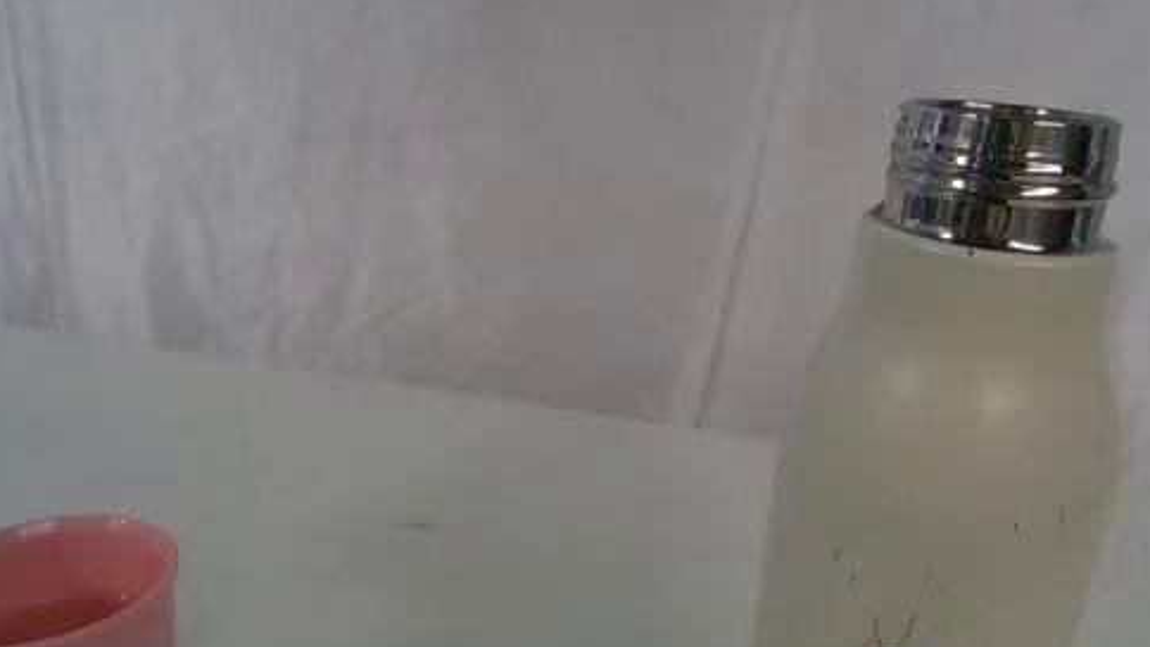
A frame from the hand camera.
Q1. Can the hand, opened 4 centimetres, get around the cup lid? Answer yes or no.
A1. yes

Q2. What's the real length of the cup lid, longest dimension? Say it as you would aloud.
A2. four centimetres

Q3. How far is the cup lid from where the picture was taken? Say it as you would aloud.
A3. fifteen centimetres

